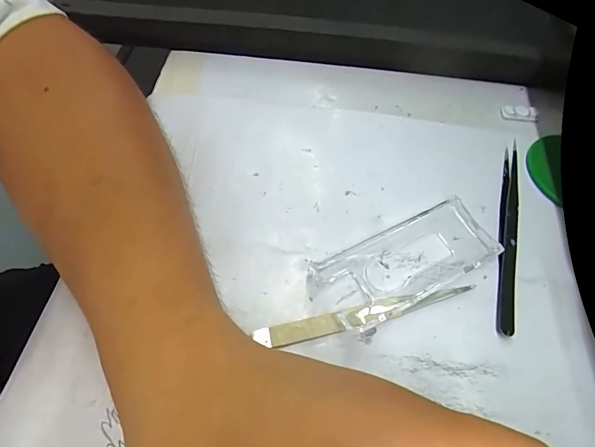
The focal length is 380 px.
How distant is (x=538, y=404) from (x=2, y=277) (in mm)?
478

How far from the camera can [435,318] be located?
20.5 centimetres

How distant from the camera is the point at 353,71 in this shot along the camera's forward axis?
302 millimetres

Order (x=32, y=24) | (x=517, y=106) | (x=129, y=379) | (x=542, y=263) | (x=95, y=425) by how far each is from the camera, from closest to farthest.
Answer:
1. (x=129, y=379)
2. (x=95, y=425)
3. (x=32, y=24)
4. (x=542, y=263)
5. (x=517, y=106)

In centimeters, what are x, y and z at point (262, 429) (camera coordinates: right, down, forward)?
(-0.8, 4.8, 8.8)

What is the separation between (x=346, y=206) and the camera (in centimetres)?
23.7

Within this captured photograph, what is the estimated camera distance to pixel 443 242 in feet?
0.744

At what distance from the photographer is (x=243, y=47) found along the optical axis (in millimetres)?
286

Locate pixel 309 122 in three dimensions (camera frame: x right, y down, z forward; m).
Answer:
(0.008, -0.071, 0.264)

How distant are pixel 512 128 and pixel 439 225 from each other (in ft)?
0.383

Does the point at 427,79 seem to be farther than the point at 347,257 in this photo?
Yes

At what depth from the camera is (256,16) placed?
0.289 meters

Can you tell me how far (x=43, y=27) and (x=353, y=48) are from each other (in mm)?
203

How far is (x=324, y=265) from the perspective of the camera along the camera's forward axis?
21.3 cm

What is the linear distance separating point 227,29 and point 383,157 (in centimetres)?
14.6

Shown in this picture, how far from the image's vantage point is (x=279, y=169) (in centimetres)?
24.5

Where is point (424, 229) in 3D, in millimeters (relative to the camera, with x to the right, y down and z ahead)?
(77, 4, 230)

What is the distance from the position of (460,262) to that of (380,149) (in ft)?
0.297

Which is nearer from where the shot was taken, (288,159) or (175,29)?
(288,159)

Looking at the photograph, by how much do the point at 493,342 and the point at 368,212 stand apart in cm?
9.9

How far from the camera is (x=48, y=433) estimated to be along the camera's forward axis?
0.167m

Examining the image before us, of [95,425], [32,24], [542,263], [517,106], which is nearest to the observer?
[95,425]

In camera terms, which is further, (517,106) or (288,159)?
(517,106)
